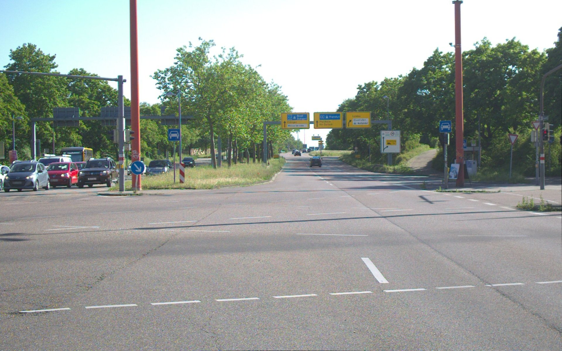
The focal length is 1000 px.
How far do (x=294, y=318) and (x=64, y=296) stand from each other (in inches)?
119

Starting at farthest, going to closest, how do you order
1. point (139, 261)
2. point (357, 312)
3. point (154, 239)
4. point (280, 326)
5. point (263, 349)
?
point (154, 239), point (139, 261), point (357, 312), point (280, 326), point (263, 349)

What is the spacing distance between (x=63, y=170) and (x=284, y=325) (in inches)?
1935

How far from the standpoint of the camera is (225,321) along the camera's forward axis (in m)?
9.75

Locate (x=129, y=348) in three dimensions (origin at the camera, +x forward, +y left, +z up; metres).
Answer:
(8.35, 1.24, -1.46)

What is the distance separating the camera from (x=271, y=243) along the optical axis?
1823 cm

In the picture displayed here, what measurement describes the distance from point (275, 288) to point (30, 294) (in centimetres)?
288

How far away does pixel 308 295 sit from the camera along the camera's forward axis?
11616mm

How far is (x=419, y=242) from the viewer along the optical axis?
729 inches

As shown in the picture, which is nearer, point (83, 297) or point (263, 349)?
point (263, 349)

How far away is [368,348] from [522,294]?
12.8 ft

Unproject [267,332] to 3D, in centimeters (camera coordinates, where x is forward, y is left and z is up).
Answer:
(910, 10, -145)

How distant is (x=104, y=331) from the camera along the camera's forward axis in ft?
30.2

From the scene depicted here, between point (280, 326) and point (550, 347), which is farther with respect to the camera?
point (280, 326)

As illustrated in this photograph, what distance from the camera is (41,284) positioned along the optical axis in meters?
12.5

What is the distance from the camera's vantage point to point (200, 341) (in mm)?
8776

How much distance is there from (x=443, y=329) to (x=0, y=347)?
3960 mm

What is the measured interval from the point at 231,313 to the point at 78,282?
3150mm

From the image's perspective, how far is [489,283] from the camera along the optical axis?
12.8m

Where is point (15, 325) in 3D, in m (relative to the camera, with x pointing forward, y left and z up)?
(9.51, 2.50, -1.45)

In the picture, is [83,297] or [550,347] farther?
[83,297]

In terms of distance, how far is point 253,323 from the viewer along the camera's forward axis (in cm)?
964

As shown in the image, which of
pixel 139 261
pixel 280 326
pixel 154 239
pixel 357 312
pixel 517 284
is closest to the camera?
pixel 280 326
